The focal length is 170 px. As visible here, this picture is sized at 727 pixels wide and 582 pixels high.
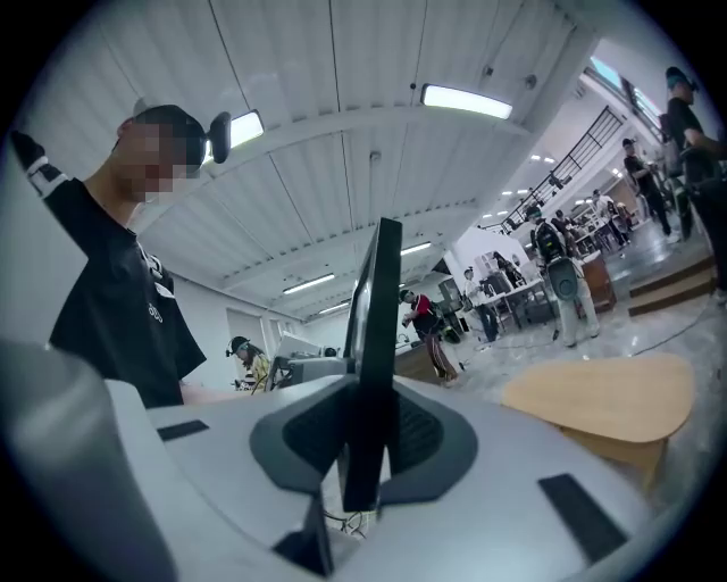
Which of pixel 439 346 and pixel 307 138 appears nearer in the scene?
pixel 307 138

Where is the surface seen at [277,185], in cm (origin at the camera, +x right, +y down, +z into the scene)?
(-103.4, -122.8, 166.7)

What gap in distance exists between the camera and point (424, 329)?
2.623 metres

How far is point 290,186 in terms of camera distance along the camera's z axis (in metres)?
1.755

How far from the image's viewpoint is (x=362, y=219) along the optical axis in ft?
9.368

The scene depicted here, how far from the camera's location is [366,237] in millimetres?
3113

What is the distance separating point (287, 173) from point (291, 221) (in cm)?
78.3

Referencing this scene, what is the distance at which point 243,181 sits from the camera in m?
1.415

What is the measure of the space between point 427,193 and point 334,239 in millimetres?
1868

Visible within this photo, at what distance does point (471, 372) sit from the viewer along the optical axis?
2.246 meters

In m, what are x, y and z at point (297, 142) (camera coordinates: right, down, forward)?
(-0.687, -1.462, 1.296)

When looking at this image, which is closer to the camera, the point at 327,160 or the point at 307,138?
the point at 307,138

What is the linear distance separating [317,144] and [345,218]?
132.8 cm

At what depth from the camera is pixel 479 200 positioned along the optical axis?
320.7cm

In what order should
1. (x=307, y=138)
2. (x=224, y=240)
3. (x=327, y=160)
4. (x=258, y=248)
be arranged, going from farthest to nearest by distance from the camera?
(x=258, y=248) → (x=224, y=240) → (x=327, y=160) → (x=307, y=138)

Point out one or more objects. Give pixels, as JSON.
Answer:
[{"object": "table", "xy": [607, 402]}]

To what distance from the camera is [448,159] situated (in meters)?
2.058

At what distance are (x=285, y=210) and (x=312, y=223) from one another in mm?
505
